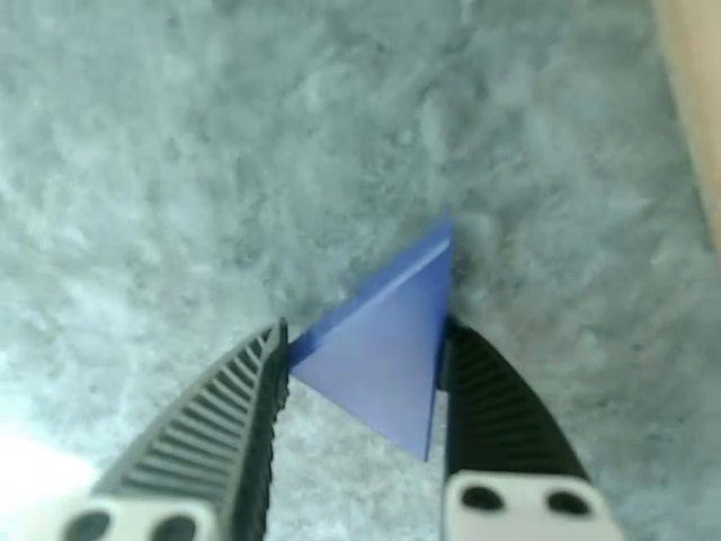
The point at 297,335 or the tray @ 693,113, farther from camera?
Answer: the point at 297,335
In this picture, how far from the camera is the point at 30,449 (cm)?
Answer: around 16.1 centimeters
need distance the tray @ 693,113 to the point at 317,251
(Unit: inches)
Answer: around 3.3 inches
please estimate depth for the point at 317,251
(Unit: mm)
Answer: around 123 millimeters
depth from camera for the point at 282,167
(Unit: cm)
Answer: around 11.1 centimeters
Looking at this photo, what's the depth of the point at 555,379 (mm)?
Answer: around 149 millimeters
